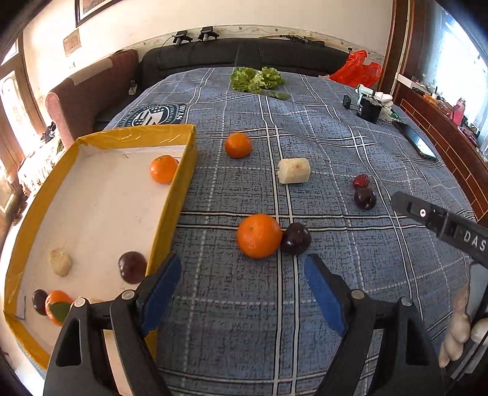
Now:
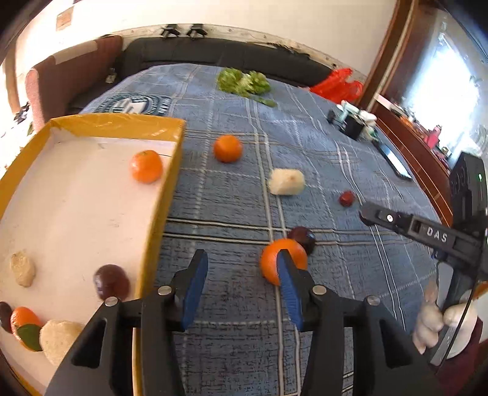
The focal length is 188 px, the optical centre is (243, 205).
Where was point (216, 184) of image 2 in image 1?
[227, 179]
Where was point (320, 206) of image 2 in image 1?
[330, 192]
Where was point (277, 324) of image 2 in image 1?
[277, 306]
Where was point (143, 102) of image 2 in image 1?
[161, 111]
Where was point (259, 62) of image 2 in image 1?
[276, 55]
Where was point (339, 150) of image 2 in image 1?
[354, 135]
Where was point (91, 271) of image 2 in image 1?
[117, 257]
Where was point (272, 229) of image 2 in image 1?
[279, 216]
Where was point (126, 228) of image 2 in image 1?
[147, 222]
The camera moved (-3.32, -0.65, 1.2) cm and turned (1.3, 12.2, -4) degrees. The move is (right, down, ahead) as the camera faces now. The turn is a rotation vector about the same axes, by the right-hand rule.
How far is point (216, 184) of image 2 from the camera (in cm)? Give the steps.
In image 1: (227, 179)
Lens distortion: small
With the camera's turn undone = (227, 179) rotated by (-1.3, -12.2, 4) degrees = (187, 180)
Shift in x = 187 - 216 = -29 px
Pixels from centre = 187 - 243 = -56 px
Depth = (focal length * move right - pixels from centre * move ahead) / shift = (188 * (-3.32) - (-56) * 1.2) / (-29) = (-624.16 - (-67.2)) / (-29) = -556.96 / (-29) = 19.2 cm
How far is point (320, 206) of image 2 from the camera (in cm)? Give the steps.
In image 1: (330, 192)
Lens distortion: too large to triangulate
Depth by eye ≈ 21.3 cm
